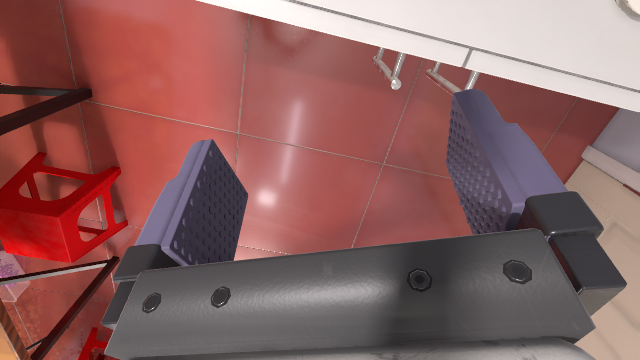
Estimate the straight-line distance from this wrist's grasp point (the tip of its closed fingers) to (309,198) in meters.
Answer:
1.22

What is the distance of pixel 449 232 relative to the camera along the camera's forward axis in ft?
4.72

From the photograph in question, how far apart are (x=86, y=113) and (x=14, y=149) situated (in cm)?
39.6

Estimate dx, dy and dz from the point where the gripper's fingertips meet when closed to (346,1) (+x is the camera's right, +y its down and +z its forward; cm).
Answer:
(1.8, -14.7, 13.8)

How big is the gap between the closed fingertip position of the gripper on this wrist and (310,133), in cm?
107.3

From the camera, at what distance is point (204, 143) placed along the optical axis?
12.4cm

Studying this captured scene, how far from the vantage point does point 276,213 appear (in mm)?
1396

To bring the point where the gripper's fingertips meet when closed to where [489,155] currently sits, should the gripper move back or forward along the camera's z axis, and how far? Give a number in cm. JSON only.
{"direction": "back", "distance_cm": 4.5}

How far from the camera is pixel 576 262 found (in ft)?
0.20

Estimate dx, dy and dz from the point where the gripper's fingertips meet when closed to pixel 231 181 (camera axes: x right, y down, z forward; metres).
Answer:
(-0.046, 0.013, 0.004)

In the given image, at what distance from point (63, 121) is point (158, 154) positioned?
365 mm

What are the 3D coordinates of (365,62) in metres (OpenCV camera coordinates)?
(0.159, -0.410, 1.049)

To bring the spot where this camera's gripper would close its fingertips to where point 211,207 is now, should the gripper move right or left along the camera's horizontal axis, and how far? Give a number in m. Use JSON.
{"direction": "left", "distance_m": 0.048}

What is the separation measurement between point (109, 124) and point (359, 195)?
1055mm

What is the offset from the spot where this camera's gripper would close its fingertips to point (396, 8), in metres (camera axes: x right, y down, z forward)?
(0.063, -0.142, 0.140)

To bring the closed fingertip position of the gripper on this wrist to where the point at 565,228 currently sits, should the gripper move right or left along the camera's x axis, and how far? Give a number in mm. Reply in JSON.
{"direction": "right", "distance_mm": 47}

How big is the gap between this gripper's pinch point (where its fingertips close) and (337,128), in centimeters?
106.4

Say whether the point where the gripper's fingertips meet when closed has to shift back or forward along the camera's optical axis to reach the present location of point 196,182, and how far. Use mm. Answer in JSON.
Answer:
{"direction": "back", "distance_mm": 21}

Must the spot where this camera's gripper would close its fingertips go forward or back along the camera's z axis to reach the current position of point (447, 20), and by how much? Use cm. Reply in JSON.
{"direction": "forward", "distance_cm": 14.4}

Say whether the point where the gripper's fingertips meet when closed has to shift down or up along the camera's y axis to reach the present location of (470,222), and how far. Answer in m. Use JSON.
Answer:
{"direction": "down", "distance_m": 0.028}
